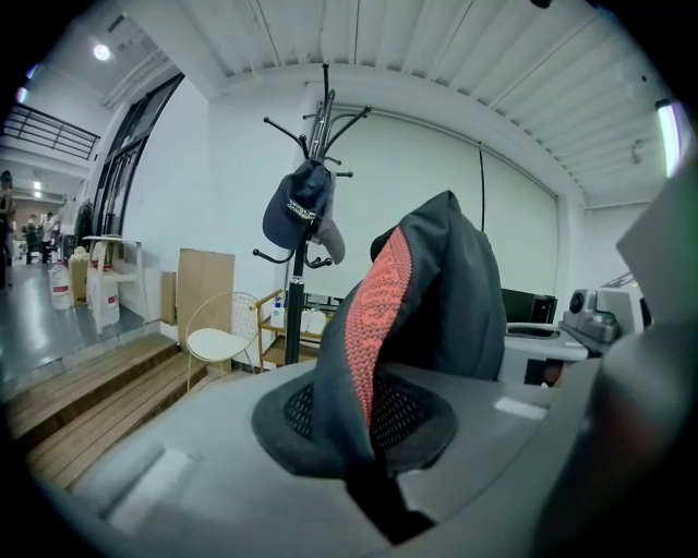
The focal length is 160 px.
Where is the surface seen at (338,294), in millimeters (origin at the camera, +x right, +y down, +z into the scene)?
(-84, 153, 1358)

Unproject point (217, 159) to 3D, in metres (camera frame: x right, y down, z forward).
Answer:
(-1.155, -1.033, 1.035)

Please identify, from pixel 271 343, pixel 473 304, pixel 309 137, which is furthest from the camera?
pixel 309 137

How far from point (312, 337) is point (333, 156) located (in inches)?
56.96

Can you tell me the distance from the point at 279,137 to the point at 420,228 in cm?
156.9

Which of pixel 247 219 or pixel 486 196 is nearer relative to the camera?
pixel 247 219

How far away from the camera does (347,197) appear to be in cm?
128.9

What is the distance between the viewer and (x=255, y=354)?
3.737ft

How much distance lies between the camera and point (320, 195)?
44.1 cm

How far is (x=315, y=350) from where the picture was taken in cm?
109.8

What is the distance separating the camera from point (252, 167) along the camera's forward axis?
106.3 cm

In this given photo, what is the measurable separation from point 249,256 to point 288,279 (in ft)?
1.204

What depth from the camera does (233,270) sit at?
1.120 m

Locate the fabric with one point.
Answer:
[420,293]

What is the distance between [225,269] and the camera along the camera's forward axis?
3.647ft

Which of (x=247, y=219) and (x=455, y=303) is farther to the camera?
(x=247, y=219)

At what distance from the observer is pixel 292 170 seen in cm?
108.6

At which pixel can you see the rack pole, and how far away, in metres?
[300,293], 0.519 metres

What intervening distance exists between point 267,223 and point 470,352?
1.481 ft
